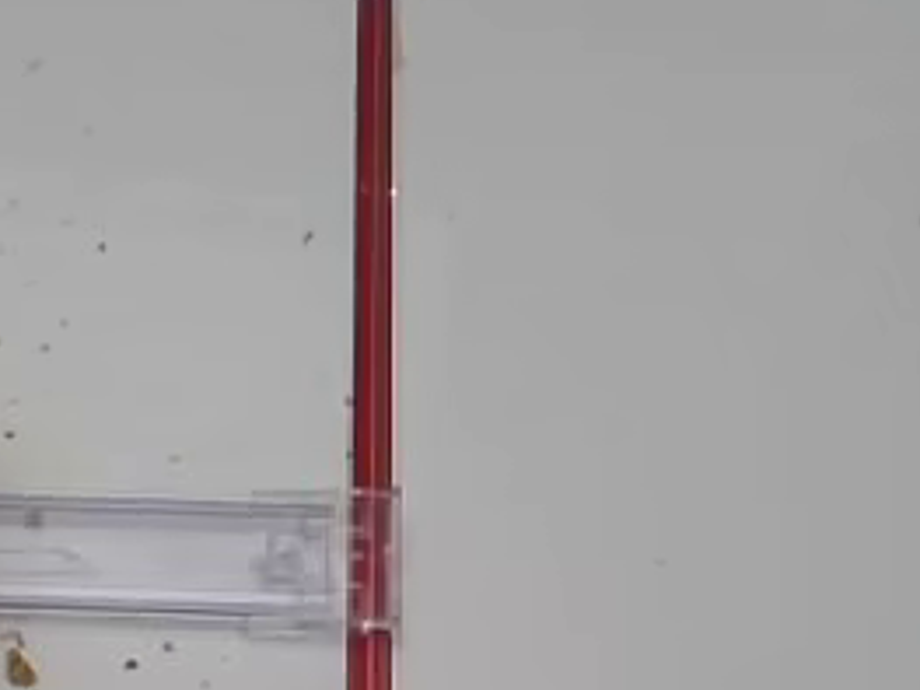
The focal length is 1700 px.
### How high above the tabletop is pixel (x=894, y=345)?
0.0 centimetres

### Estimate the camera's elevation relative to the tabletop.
33.6 centimetres

